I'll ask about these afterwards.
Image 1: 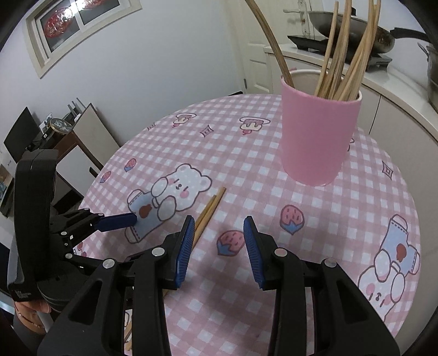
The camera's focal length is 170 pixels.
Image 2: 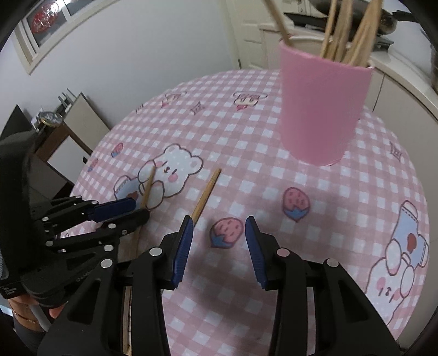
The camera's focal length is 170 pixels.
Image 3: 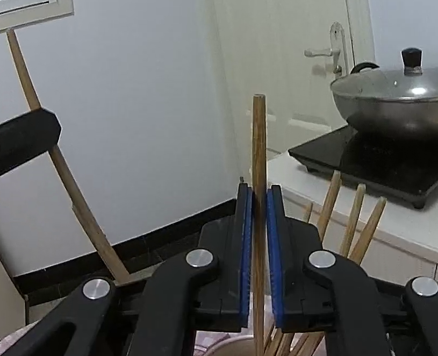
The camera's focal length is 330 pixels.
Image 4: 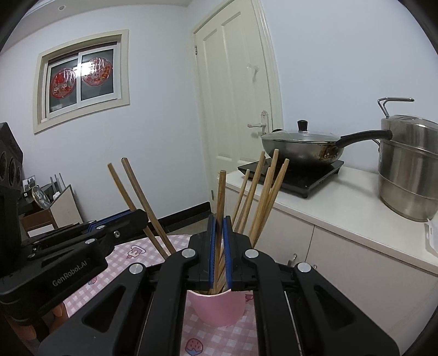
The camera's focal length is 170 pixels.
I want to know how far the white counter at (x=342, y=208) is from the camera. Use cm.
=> 32.6 cm
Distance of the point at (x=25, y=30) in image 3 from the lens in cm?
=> 121.4 cm
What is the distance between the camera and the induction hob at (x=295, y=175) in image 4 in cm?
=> 46.1 cm
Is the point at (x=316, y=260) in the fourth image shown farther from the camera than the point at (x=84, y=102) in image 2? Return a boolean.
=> false
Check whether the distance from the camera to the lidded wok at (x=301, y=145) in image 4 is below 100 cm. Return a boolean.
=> true
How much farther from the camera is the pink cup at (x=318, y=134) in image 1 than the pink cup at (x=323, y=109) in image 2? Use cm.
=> 2.4 cm
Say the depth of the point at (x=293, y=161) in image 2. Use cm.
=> 16.0 cm
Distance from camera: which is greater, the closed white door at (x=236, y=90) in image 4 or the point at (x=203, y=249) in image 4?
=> the closed white door at (x=236, y=90) in image 4
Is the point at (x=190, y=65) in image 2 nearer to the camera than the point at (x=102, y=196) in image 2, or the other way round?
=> the point at (x=102, y=196) in image 2
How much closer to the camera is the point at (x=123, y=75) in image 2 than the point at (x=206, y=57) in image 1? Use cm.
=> 19.4 cm
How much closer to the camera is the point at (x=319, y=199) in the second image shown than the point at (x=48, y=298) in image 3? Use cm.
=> 137.8 cm
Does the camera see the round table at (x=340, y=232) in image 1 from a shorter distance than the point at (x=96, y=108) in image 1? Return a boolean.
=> true
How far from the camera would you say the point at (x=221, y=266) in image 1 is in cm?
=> 14.6 cm
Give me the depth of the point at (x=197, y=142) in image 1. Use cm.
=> 27.1 cm
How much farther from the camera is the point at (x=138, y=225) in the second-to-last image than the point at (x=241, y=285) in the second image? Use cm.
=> 162.4 cm
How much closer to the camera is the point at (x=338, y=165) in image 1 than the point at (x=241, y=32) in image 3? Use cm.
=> 119.5 cm
